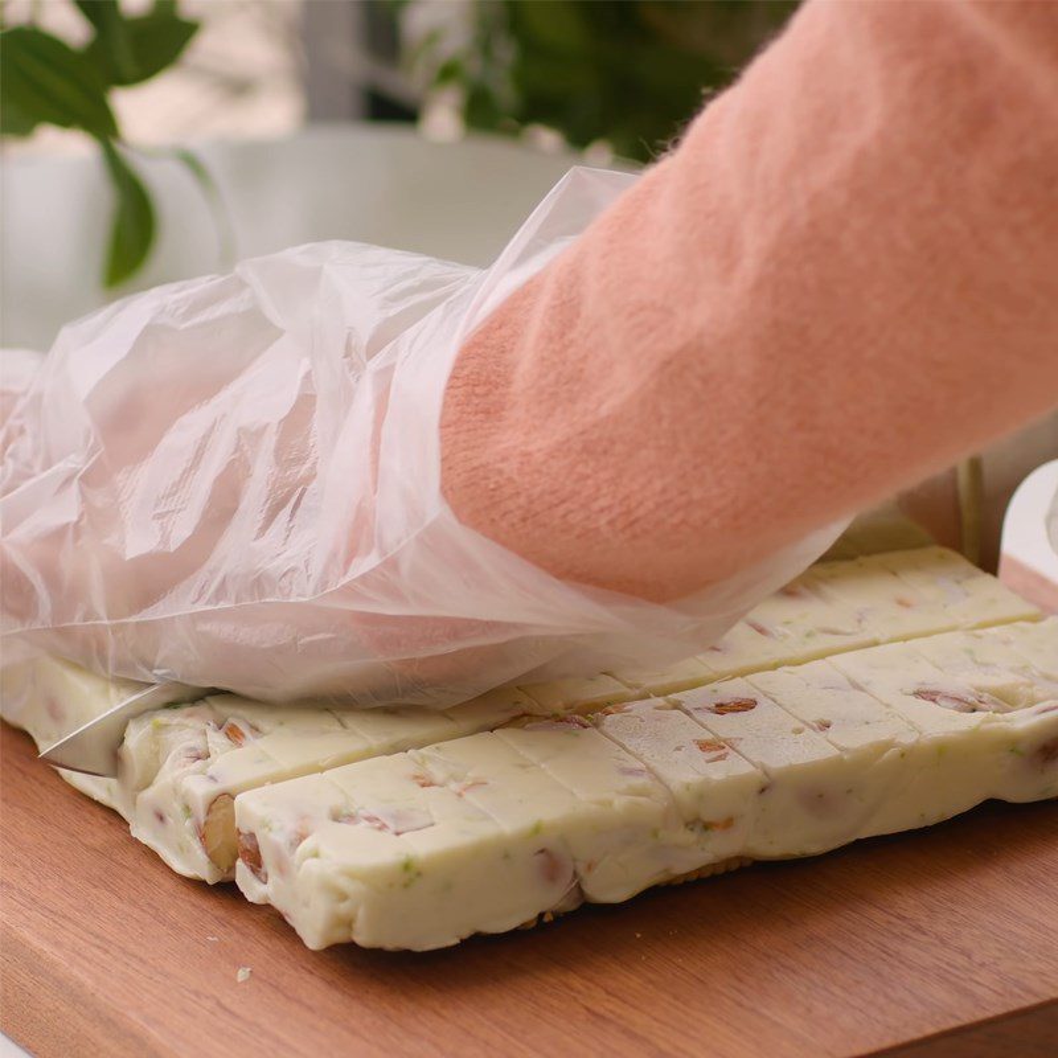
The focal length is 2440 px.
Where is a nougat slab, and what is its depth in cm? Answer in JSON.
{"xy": [324, 738], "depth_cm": 67.2}
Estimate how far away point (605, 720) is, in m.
0.690
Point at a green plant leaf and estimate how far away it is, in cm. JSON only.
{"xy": [127, 218], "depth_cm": 108.9}
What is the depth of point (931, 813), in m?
0.692
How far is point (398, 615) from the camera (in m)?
0.664
